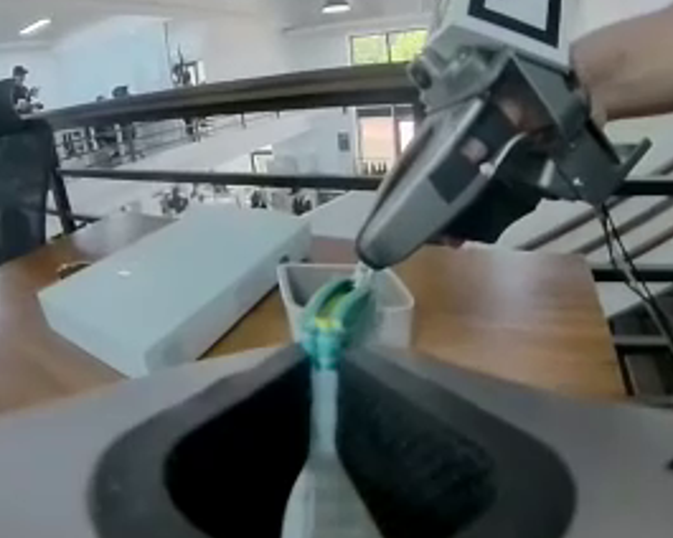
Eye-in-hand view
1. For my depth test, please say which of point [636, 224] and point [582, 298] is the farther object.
point [636, 224]
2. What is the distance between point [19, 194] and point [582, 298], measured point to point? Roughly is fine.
around 1352 mm
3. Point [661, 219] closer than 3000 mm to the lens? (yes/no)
yes
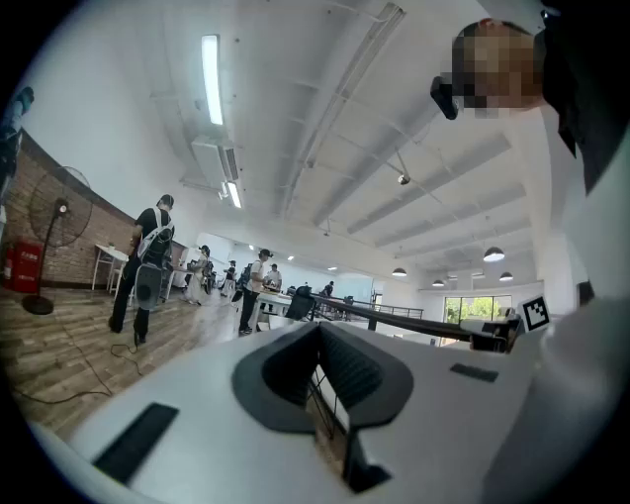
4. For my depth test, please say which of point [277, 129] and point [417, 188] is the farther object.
point [417, 188]
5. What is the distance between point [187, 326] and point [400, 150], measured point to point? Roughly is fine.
around 4545 mm
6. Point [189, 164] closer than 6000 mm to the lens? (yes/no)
yes
